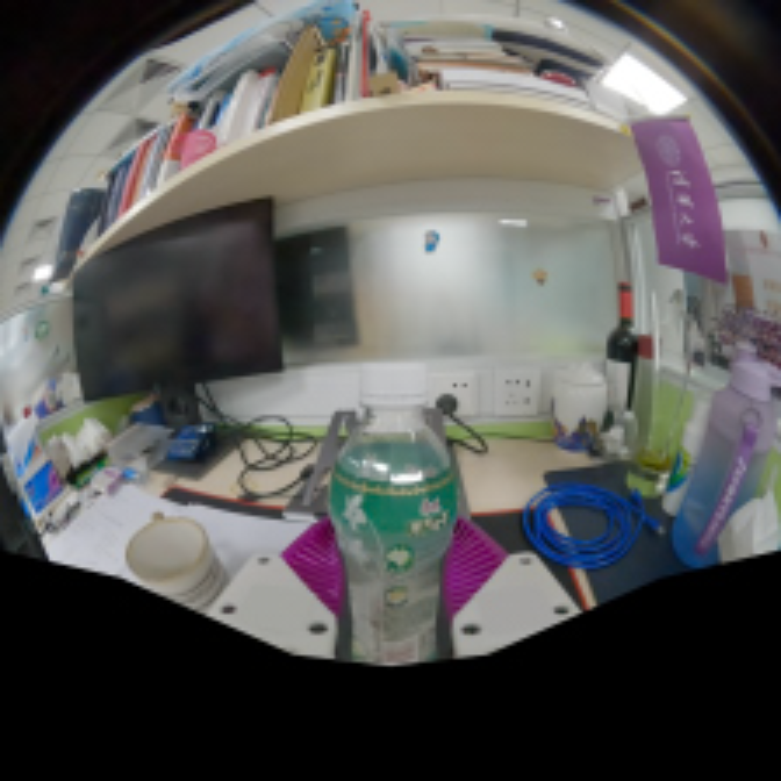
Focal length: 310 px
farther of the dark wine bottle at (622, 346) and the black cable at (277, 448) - the black cable
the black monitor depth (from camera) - 442 mm
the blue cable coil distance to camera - 253 mm
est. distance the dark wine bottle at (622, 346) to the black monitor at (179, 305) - 774 mm
